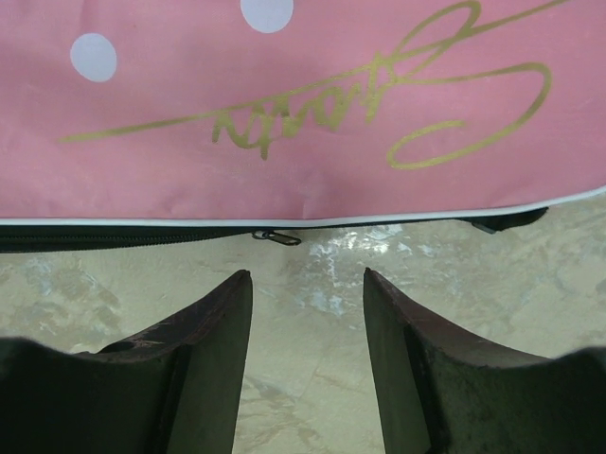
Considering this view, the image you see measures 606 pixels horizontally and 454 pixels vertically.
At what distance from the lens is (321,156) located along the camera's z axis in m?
0.166

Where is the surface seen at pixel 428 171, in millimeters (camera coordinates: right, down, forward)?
(55, -29, 173)

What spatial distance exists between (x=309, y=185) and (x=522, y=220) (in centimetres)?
11.7

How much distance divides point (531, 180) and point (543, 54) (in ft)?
0.185

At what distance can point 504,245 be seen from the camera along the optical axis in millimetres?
201

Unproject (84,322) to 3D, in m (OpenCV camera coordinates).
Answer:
(-0.120, 0.047, 0.196)

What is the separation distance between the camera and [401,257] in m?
0.199

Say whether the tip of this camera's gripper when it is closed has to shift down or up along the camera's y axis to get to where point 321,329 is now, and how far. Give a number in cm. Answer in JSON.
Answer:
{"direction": "down", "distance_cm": 3.7}

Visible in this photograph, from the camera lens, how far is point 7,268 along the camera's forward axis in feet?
0.599

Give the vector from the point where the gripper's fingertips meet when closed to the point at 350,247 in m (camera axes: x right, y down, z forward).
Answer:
(0.022, -0.010, 0.045)

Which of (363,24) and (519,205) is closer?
(363,24)

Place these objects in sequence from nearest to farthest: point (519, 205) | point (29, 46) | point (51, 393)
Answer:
point (51, 393), point (29, 46), point (519, 205)

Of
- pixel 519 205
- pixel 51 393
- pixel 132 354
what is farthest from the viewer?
pixel 519 205

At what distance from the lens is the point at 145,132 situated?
6.20 inches

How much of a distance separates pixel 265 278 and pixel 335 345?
5.9 centimetres

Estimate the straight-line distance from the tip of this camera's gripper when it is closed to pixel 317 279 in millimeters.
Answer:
50

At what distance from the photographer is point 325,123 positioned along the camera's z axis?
16.2cm

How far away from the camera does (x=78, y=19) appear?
0.468 feet

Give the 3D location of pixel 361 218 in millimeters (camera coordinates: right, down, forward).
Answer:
(24, -7, 179)

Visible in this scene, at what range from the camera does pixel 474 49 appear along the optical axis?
0.157 metres

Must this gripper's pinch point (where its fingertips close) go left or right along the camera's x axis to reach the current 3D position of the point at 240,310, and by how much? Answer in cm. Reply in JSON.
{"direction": "left", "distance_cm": 2.1}

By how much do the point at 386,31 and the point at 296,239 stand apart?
102mm

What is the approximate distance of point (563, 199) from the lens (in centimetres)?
18.7

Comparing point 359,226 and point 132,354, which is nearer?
point 132,354

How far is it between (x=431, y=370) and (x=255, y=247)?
0.136 meters

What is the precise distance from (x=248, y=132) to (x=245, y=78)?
22 mm
